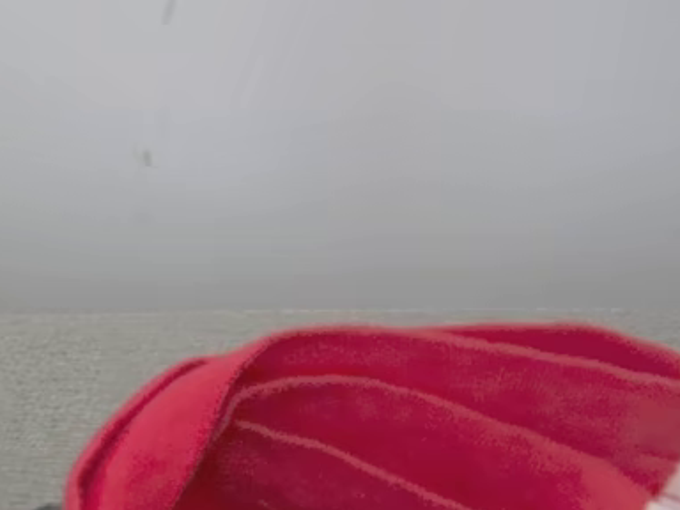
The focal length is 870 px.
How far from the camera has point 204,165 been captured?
536mm

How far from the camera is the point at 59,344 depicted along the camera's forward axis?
0.311m

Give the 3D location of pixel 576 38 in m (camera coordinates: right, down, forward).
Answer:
(0.109, -0.102, 0.488)

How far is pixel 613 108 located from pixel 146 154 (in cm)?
25.0

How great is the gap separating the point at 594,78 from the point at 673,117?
0.050m

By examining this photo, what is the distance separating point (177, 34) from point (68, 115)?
0.280 feet

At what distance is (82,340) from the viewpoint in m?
0.313

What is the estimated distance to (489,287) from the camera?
1.995 ft

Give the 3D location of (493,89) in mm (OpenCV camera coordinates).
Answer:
(74, -83, 508)

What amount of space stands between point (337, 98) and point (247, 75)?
0.166 ft

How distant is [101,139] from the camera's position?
0.521 metres

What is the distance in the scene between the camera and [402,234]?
577mm

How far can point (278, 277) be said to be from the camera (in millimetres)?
599

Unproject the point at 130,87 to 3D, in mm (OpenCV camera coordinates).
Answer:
(-117, -95, 498)

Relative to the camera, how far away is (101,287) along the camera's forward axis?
604 mm

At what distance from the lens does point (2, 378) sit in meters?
0.295

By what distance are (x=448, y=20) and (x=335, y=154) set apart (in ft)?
0.310
